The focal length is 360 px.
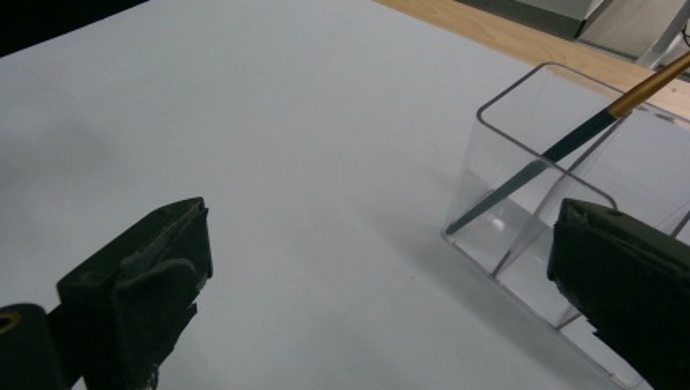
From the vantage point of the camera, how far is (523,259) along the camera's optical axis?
18.5cm

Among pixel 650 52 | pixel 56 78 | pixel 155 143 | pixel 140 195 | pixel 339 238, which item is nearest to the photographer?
pixel 339 238

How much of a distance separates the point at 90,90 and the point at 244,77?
15.7 cm

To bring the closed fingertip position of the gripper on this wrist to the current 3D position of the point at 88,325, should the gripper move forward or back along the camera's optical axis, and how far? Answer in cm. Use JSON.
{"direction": "back", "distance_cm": 5.5}

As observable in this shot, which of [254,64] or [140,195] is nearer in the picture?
[140,195]

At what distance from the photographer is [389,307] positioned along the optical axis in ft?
0.679

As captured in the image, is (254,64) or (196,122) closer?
(196,122)

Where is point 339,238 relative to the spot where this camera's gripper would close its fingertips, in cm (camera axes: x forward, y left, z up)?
(12.4, 1.2, -2.2)

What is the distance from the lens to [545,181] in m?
0.140

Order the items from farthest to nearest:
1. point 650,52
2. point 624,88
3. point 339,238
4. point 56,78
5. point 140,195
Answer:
point 650,52
point 56,78
point 624,88
point 140,195
point 339,238

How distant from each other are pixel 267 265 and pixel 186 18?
1.177 ft

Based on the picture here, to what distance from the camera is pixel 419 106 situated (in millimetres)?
310

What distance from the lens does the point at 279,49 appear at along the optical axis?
0.376 metres

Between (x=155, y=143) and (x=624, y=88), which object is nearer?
(x=155, y=143)

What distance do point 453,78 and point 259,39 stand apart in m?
0.214

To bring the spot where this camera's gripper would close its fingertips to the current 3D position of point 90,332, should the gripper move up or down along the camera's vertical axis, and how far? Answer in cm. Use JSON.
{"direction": "down", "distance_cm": 1.6}

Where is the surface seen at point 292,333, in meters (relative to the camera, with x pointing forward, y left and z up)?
(0.202, 0.030, -0.080)

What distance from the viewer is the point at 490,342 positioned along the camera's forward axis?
0.193 meters

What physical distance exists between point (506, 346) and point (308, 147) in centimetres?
19.5

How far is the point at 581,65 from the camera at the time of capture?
0.363m

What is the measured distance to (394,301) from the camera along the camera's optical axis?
0.209 m

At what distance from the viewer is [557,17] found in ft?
4.604

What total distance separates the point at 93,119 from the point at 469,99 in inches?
13.51

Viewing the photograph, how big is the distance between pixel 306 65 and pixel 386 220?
7.79 inches

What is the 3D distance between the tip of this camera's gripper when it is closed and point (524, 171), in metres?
0.075

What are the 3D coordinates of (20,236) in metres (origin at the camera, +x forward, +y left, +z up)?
(0.253, 0.233, -0.030)

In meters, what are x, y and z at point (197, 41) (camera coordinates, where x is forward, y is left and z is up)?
(0.396, 0.165, 0.172)
